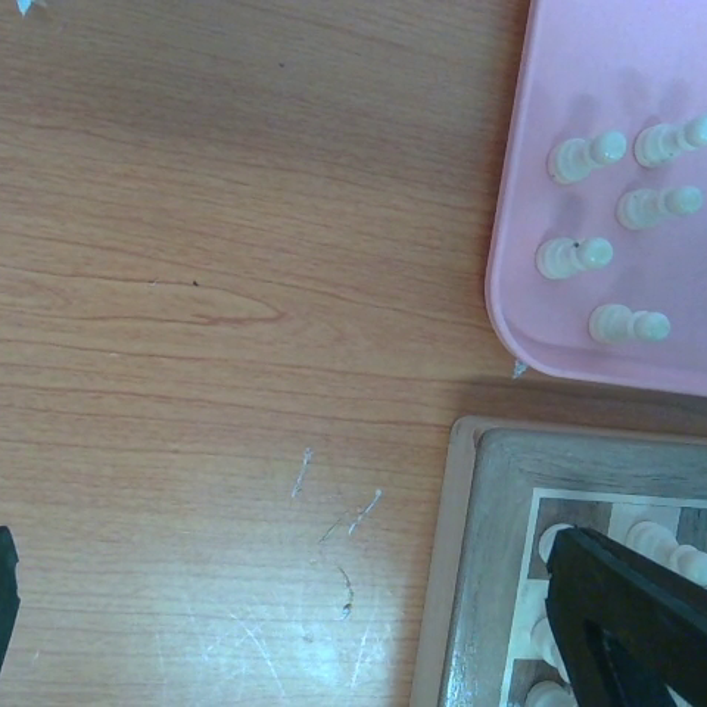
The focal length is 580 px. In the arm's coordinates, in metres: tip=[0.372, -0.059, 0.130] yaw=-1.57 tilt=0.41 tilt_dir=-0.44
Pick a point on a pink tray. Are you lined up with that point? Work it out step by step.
Pink tray: at (610, 65)
Where the gripper would land: (224, 431)
Error right in the image ≈ 0.149 m
Error up in the image ≈ 0.137 m
Image right, in the arm's axes = (cos(yaw), sin(yaw)) = (cos(-1.57), sin(-1.57)) = (0.001, -1.000)
Image up, in the arm's axes = (-sin(yaw), cos(yaw)) = (1.000, 0.001)
Move = error right * image right + error up * image up = 0.149 * (0.001, -1.000) + 0.137 * (1.000, 0.001) = (0.137, -0.149) m
Goal = tip + move = (0.372, -0.059) + (0.137, -0.149) = (0.509, -0.208) m
Distance to move = sqrt(0.137^2 + (-0.149)^2) = 0.202 m
Lined up (within 0.02 m)? 0.202 >= 0.02, so no
